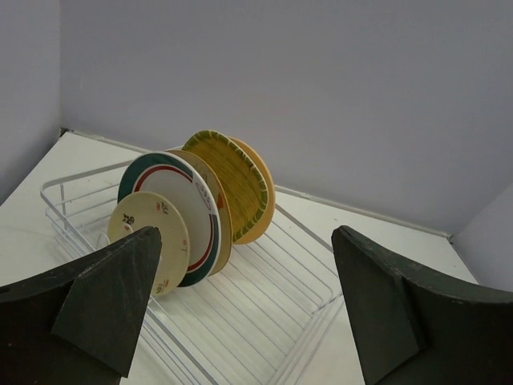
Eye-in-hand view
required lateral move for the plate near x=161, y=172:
Left.
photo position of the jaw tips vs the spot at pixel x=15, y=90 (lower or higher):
Lower.
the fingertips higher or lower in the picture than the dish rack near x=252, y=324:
Higher.
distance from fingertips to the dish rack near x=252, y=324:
391mm.
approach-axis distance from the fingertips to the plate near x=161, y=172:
220mm.
